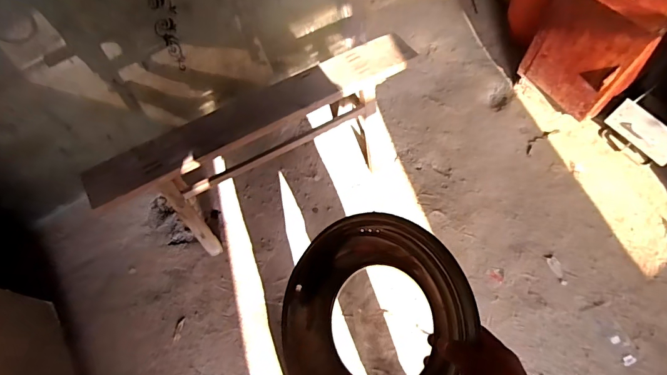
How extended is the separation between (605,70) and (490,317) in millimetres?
957

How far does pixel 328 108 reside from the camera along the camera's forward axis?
5.634 ft

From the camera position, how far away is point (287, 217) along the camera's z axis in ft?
5.070

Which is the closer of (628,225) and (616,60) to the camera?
(616,60)

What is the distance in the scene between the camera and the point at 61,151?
1555mm

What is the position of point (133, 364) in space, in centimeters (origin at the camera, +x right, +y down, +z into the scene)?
(-68.3, 60.6, 134.3)

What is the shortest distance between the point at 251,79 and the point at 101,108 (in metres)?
0.777

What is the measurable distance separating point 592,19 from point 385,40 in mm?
705

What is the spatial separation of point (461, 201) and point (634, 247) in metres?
0.611

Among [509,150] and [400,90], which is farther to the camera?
[400,90]

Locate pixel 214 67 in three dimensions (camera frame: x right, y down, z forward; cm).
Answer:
(-74.8, -75.2, 246.5)

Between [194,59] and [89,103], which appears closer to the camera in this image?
[89,103]

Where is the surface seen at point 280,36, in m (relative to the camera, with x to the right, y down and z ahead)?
(-0.237, -0.668, 1.737)

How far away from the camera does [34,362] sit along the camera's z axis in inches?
45.60

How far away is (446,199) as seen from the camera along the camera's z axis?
61.15 inches

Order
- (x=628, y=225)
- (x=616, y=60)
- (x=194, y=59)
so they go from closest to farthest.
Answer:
(x=616, y=60) < (x=628, y=225) < (x=194, y=59)

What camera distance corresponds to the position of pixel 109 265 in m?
1.565

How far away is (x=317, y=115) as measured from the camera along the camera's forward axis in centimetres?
170.0

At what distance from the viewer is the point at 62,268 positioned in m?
1.642

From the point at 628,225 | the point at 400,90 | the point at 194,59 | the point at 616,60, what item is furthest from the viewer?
the point at 194,59

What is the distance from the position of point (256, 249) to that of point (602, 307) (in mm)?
1214

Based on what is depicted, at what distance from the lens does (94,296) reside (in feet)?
5.093

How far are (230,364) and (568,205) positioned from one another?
135.5cm
